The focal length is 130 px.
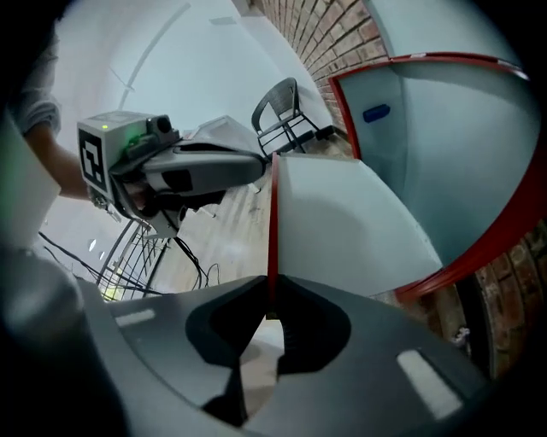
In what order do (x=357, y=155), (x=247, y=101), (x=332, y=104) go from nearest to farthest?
(x=357, y=155) → (x=332, y=104) → (x=247, y=101)

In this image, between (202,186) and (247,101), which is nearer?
(202,186)

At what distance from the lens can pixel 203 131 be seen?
81.1cm

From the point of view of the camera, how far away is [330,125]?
3.504ft

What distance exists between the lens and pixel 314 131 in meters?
1.234

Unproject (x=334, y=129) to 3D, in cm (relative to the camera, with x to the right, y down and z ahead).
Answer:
(59.9, -84.4, 107.6)

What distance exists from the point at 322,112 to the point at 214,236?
1.596 metres

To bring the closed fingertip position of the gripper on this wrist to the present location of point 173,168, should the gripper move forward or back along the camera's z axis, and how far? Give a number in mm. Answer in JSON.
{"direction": "back", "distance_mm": 25}

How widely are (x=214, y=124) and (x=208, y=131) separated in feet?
0.480

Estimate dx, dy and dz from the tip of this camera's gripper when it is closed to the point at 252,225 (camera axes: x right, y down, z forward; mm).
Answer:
(-152, 32, 830)

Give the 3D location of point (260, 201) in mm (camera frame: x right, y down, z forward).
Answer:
(-119, -106, 1091)

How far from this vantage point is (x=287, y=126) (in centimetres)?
80.1

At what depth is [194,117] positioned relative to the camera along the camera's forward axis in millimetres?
1113

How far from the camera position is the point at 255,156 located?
108mm

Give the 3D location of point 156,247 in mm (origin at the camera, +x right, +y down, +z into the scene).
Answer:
(-2773, 799, 2381)

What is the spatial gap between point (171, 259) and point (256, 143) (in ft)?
6.989

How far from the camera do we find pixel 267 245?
735 mm

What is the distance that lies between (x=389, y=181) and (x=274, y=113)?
3.994 feet

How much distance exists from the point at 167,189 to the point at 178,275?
66.74 inches

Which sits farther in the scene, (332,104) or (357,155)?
(332,104)

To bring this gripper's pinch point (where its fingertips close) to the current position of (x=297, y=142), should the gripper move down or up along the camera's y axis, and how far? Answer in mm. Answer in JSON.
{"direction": "up", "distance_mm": 612}

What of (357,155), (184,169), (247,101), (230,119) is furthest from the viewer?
(230,119)

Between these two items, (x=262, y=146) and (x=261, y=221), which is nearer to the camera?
(x=261, y=221)

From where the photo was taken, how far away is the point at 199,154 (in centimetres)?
9.2

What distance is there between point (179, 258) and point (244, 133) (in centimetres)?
180.3

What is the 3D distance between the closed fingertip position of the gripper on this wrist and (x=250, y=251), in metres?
0.709

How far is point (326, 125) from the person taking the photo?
42.87 inches
